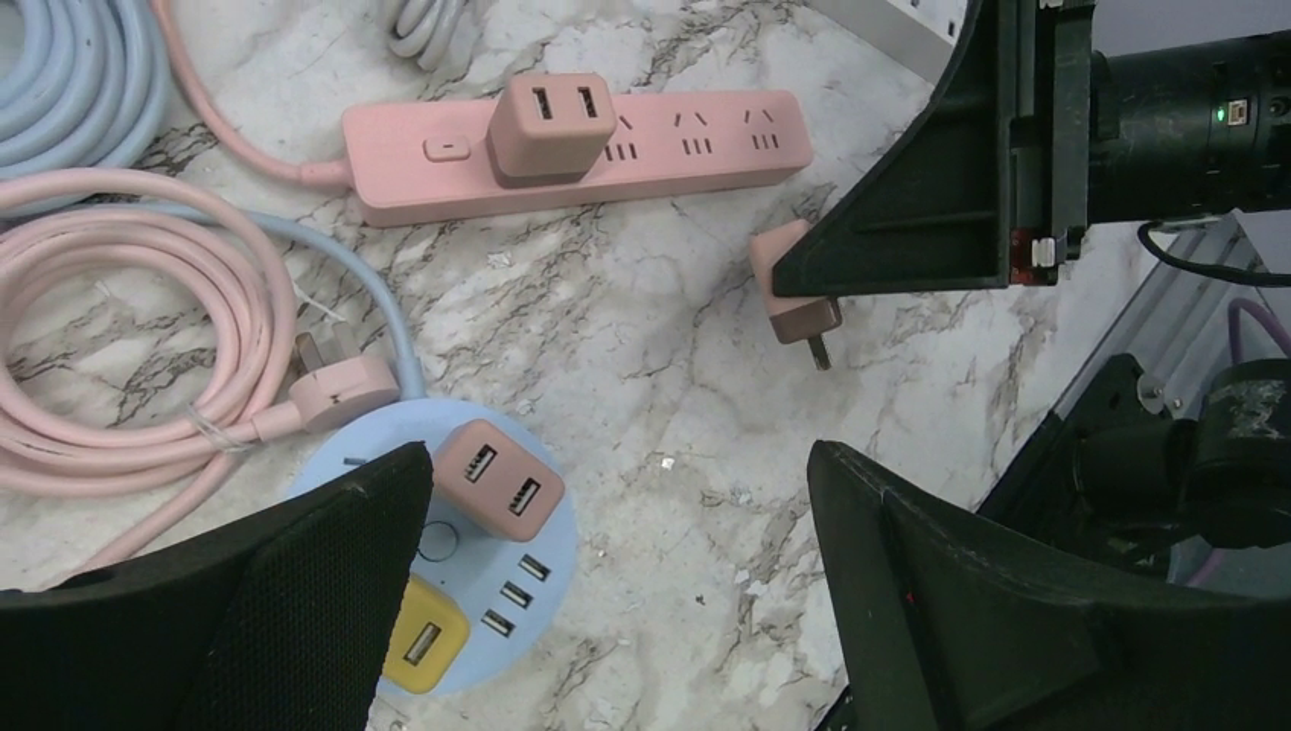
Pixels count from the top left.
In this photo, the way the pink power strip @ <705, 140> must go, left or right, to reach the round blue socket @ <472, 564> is left.
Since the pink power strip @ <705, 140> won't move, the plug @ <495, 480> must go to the right in the image to meet it.
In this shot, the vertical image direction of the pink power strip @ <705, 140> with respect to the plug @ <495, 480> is up.
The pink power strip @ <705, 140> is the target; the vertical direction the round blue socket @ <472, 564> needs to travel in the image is up.
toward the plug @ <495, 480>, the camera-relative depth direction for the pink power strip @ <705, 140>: closer
